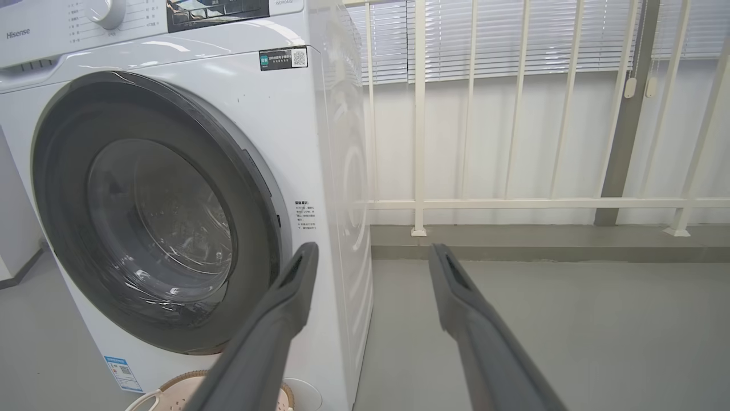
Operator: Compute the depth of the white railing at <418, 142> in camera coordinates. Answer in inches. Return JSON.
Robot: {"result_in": 46.3}
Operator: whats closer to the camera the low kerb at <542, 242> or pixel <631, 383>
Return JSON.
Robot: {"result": "pixel <631, 383>"}
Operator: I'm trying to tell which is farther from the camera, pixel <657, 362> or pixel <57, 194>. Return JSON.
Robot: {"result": "pixel <657, 362>"}
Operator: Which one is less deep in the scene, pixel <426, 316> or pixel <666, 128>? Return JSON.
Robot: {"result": "pixel <426, 316>"}
